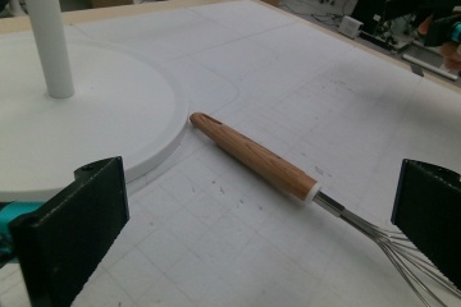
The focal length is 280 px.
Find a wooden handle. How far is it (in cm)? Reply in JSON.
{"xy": [266, 163], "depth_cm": 20.6}
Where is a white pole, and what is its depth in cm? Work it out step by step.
Location: (59, 65)
Opposite edges: (39, 50), (65, 45)
Size in pixels = √((65 − 39)² + (50 − 45)²) = 26 px
Physical size ≈ 1.8 cm
Depth = focal length × physical size ÷ size in pixels = 280 × 1.8 ÷ 26 = 19.4 cm
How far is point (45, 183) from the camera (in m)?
0.16
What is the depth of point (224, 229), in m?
0.18
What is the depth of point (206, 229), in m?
0.18
